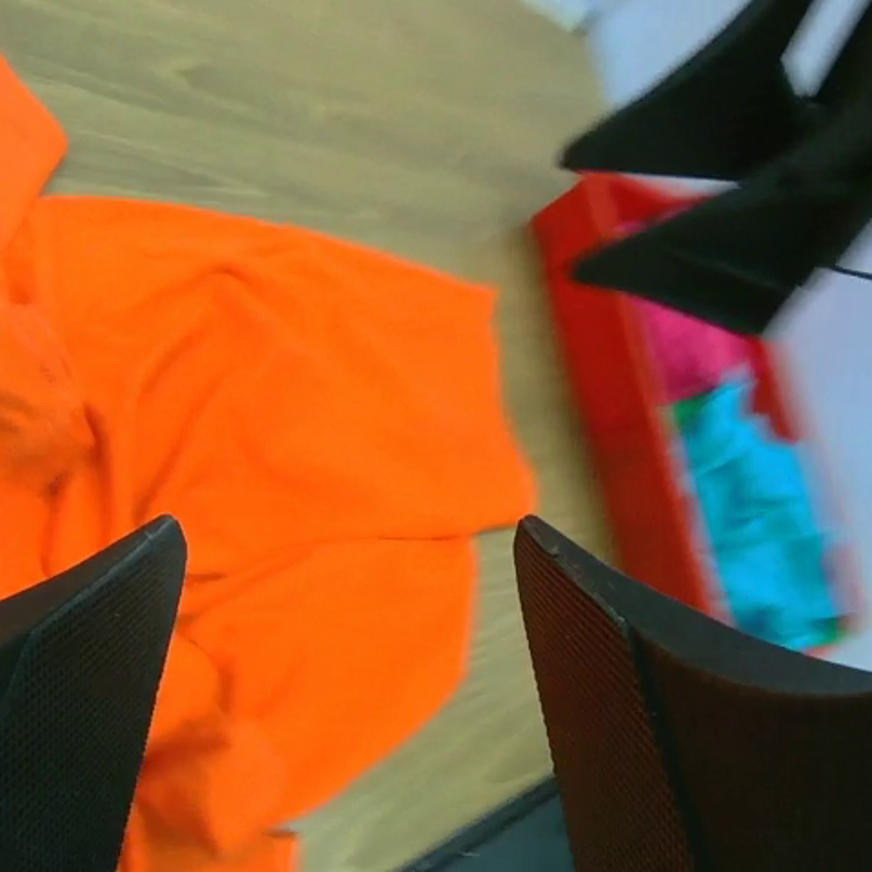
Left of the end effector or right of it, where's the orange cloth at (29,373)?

left

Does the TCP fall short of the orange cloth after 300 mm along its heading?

no

